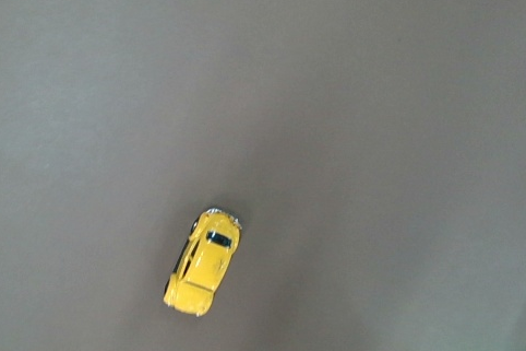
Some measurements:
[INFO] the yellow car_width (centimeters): 4.4
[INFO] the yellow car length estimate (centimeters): 10.4
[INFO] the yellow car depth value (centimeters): 39.9
